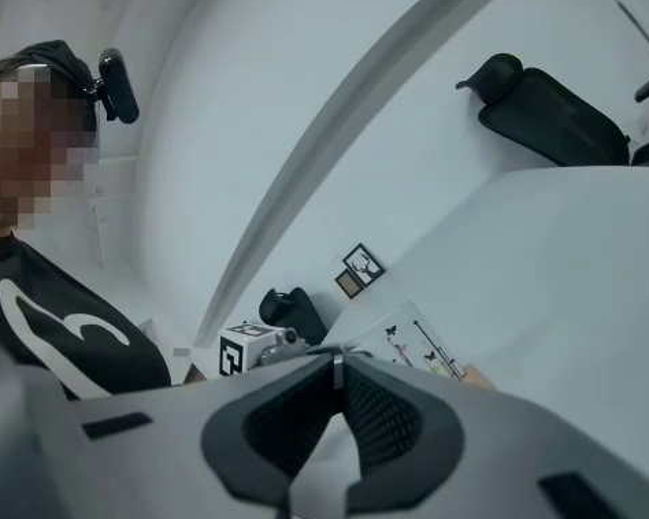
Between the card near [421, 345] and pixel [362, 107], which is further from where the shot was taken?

Pixel [362, 107].

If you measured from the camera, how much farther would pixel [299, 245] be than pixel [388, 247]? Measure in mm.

233 mm.

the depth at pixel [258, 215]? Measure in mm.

1159 mm.

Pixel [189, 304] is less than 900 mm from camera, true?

Nope.

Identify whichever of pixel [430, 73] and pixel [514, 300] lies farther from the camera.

Pixel [430, 73].

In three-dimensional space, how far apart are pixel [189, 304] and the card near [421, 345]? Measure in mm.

2282 mm.

